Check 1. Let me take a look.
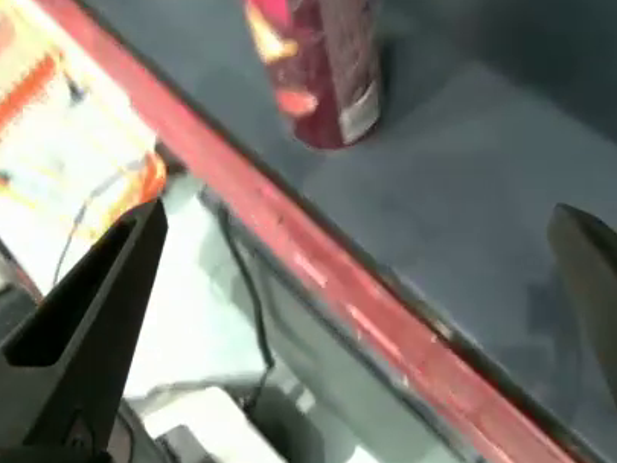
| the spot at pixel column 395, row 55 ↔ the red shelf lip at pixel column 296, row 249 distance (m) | 0.15 |
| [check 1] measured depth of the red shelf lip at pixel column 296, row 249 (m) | 0.32 |
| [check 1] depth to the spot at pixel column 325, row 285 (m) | 0.31 |
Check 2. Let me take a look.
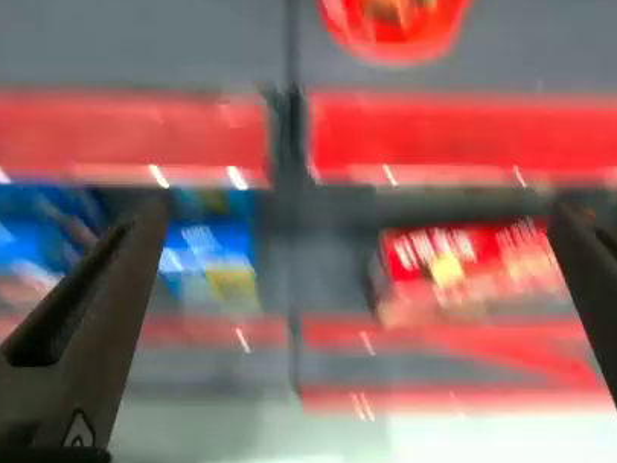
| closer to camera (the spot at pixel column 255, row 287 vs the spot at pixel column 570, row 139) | spot at pixel column 570, row 139 |
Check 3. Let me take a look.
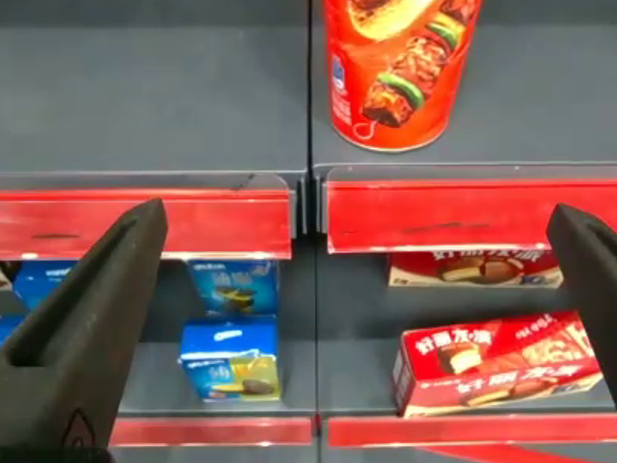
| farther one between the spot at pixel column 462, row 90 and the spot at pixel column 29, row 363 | spot at pixel column 462, row 90 |
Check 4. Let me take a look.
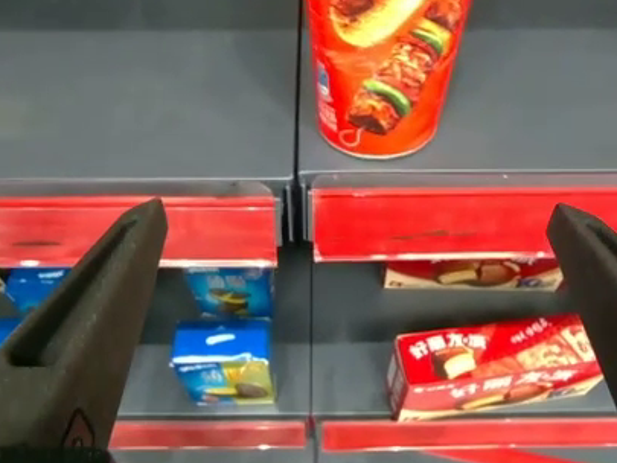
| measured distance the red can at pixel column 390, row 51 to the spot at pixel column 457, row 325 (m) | 0.46 |
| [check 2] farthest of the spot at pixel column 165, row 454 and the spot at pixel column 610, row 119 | spot at pixel column 165, row 454 |
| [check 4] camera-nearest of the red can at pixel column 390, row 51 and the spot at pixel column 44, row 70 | red can at pixel column 390, row 51 |
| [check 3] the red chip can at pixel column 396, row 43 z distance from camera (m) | 0.22 |
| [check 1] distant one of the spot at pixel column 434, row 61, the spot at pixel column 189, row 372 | spot at pixel column 189, row 372 |
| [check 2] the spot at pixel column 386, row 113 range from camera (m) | 0.22 |
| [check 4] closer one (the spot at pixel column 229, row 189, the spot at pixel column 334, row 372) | spot at pixel column 229, row 189 |
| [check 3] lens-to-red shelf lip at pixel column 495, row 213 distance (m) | 0.25 |
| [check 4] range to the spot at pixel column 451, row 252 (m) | 0.26 |
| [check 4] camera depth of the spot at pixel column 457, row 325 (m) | 0.61 |
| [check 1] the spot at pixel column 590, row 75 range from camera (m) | 0.30 |
